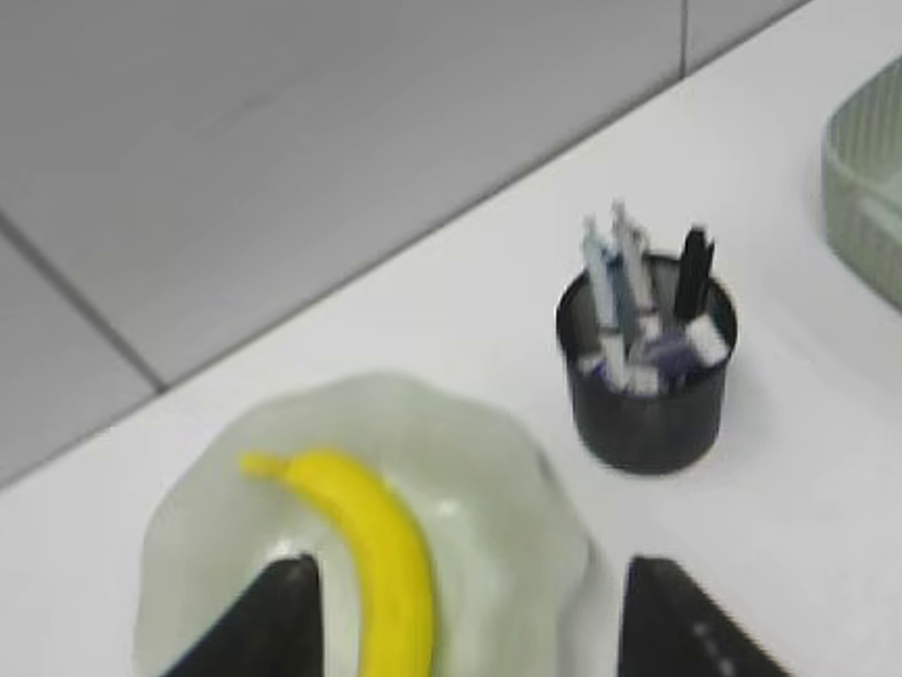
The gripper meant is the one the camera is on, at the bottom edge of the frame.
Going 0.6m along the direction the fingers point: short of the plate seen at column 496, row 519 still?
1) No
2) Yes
1)
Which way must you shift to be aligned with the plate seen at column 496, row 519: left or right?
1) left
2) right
2)
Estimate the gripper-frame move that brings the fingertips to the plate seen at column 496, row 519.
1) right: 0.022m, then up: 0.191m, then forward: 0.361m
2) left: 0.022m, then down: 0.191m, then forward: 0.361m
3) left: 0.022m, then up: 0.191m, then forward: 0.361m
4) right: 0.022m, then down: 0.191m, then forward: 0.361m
4)
